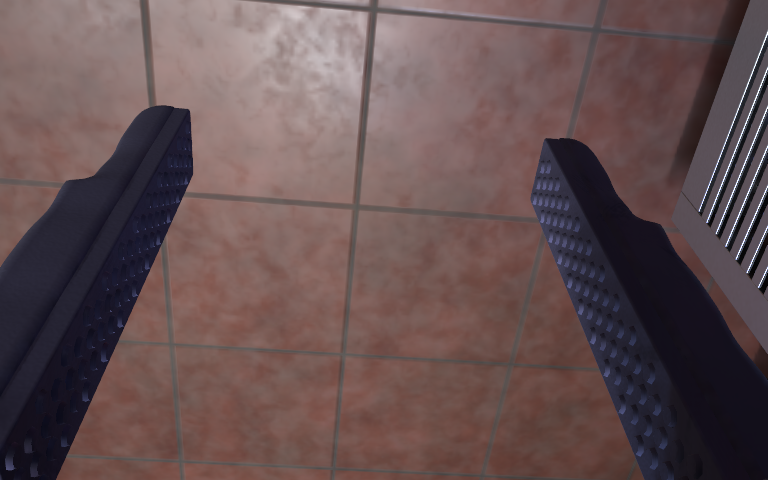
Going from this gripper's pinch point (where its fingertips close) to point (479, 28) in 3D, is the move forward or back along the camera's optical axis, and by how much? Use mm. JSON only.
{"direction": "forward", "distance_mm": 782}

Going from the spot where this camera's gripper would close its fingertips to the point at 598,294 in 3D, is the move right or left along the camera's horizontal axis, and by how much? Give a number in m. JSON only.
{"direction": "right", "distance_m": 0.042}

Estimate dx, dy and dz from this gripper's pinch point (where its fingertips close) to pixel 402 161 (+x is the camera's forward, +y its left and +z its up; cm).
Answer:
(88.5, -3.1, 9.7)

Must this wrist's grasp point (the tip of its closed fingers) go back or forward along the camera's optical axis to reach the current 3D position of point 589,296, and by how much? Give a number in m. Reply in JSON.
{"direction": "back", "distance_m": 0.038}

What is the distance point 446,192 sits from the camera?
42.58 inches

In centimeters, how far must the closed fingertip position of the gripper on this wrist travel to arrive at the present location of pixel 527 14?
84.5

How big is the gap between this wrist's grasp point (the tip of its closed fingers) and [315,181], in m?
0.908

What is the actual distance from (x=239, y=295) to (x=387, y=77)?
44.6 cm

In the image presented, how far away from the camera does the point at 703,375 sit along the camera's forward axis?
97mm

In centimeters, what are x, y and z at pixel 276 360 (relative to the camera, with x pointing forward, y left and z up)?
(125.5, 19.0, -21.3)

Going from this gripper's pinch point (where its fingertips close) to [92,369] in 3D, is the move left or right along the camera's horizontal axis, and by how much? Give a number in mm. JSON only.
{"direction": "left", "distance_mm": 39}

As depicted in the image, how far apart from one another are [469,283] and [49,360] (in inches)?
43.40

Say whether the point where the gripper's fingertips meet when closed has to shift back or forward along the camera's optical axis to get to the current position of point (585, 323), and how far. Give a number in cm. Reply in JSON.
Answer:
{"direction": "back", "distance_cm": 3.6}

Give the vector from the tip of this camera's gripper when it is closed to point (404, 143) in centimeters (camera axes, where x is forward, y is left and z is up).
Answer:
(86.9, -3.4, 12.1)

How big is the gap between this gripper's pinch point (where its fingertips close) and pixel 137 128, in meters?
0.051

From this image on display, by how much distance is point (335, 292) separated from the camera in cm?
117.8

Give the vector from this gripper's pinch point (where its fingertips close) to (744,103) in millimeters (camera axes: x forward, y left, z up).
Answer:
(677, -434, 143)

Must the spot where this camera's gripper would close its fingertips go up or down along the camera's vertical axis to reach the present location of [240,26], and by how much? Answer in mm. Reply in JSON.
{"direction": "up", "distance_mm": 264}

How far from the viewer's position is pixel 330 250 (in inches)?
44.61

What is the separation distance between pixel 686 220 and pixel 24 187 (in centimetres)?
95.3
